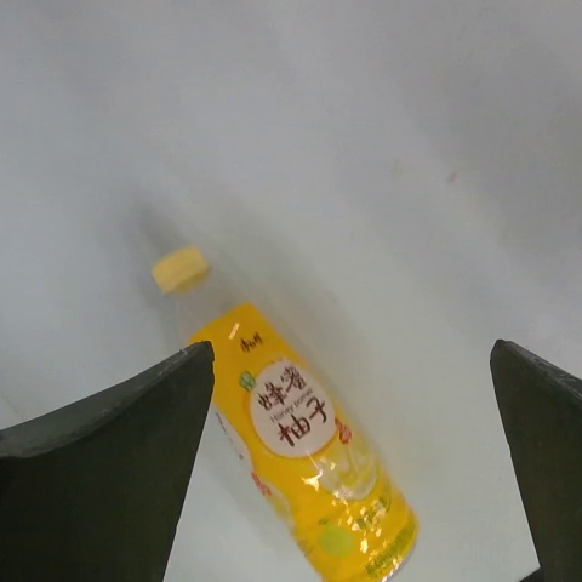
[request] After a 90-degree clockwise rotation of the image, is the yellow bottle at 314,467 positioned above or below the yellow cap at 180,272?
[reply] below
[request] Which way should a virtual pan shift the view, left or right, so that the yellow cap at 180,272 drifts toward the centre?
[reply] left
